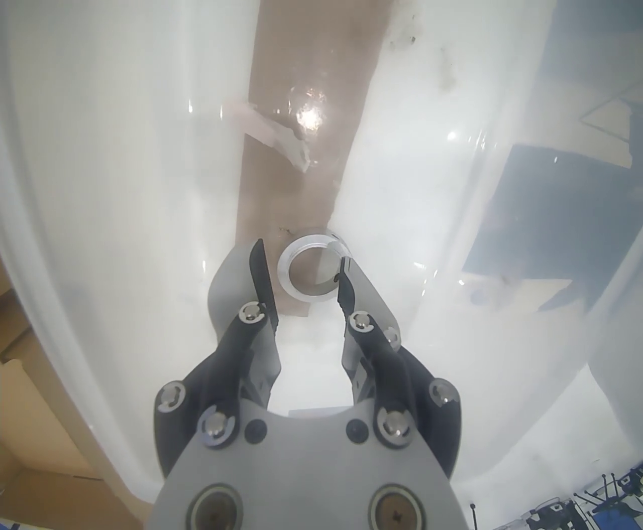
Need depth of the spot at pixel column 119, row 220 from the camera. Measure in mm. about 146 mm
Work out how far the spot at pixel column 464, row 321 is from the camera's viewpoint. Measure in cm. about 20.5 cm
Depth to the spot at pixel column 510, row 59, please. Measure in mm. about 119 mm
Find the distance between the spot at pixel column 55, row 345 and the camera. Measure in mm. about 182 mm
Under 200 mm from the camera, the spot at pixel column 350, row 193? yes
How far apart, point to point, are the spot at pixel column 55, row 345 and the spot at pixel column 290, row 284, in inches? about 8.1 in
